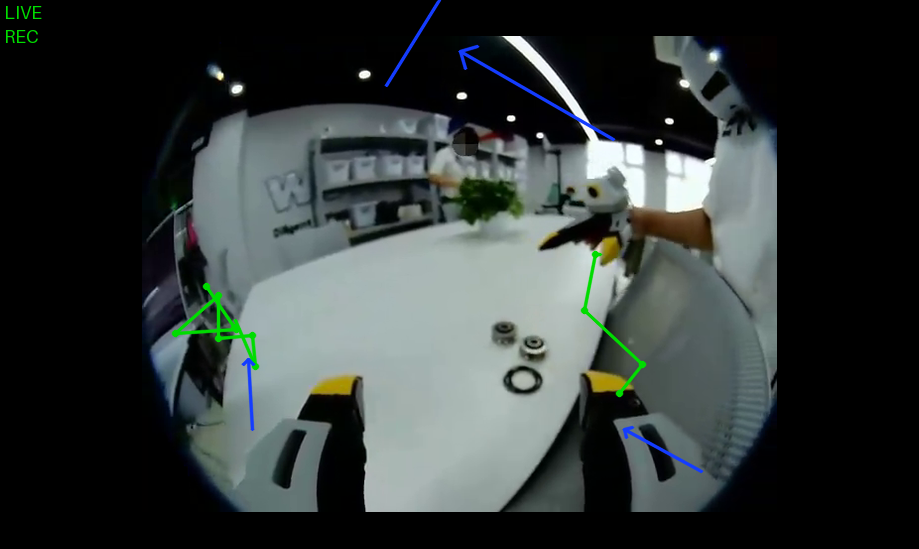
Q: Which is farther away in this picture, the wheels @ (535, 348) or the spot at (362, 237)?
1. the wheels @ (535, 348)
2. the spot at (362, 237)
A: 2
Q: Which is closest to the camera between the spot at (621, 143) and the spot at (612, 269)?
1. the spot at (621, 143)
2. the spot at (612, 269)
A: 2
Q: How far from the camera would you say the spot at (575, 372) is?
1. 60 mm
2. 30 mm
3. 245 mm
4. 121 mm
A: 3
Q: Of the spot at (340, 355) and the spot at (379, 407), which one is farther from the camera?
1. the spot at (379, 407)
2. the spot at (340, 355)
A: 2
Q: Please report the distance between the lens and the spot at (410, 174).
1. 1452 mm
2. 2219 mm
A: 2
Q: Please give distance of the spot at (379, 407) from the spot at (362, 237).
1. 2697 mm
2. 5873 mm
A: 1
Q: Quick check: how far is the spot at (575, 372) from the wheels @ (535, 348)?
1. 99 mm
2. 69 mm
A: 2
